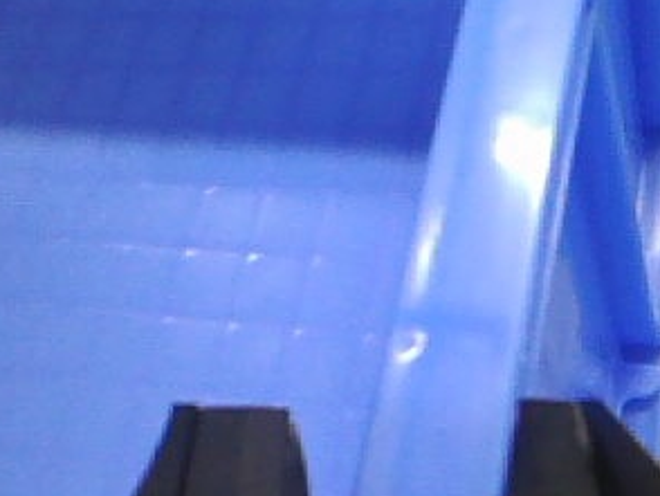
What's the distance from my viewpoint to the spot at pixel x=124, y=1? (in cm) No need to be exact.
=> Close to 39 cm.
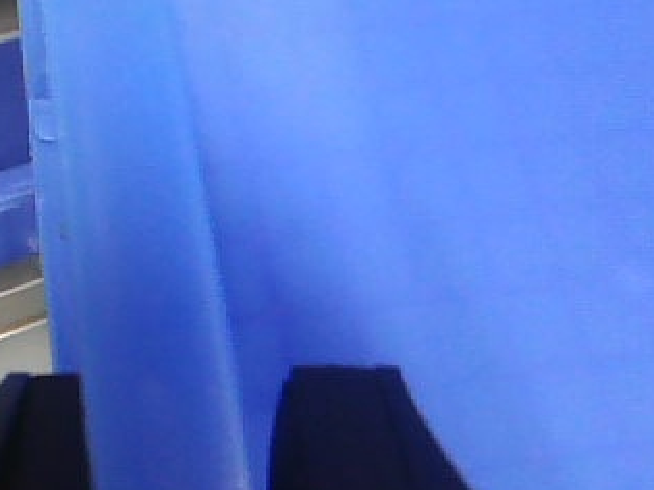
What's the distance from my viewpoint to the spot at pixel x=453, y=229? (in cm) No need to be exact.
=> Close to 28 cm.
